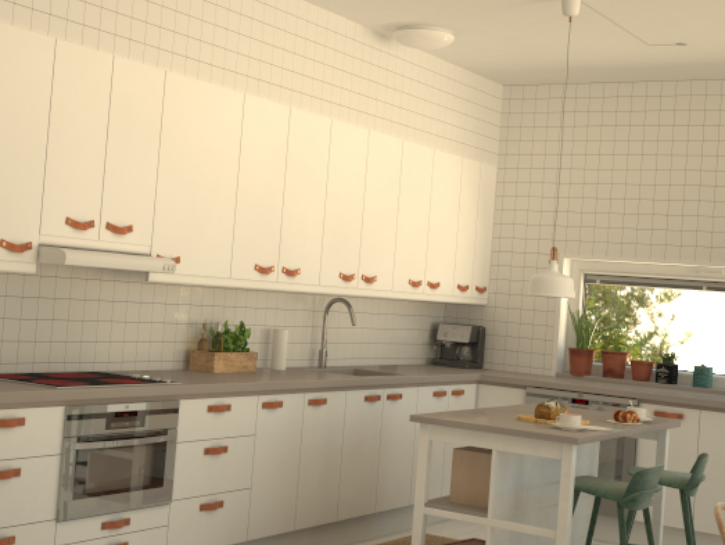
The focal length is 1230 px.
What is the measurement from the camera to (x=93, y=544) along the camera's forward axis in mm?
4964

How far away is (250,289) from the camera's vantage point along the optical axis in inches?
264

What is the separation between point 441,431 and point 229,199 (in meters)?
1.53

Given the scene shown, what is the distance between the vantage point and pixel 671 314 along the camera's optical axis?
26.5 feet

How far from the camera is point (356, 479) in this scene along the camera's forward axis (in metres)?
6.72

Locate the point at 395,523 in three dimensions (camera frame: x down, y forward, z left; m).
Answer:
(1.47, 7.23, -0.19)

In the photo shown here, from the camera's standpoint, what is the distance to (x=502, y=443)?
17.5 feet

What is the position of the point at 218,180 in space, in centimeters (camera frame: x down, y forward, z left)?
(-44, 588, 69)

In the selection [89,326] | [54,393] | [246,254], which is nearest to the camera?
[54,393]

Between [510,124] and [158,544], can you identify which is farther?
[510,124]

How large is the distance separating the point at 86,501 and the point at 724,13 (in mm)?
3816

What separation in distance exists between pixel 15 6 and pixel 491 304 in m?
4.58

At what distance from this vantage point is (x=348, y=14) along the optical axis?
669 cm

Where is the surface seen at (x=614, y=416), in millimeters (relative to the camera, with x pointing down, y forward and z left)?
(688, 5945, -1205)

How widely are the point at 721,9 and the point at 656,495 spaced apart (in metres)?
2.43

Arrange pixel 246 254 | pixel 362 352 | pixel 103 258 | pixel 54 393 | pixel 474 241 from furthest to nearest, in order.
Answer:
pixel 474 241, pixel 362 352, pixel 246 254, pixel 103 258, pixel 54 393

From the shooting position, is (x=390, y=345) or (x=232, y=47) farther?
(x=390, y=345)

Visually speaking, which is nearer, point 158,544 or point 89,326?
point 158,544

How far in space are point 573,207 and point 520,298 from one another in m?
0.72

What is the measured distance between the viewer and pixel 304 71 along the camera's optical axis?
6.47 m

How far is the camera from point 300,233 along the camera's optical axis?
6.51 m

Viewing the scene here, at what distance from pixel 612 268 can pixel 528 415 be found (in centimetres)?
272

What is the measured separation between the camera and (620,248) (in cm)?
808
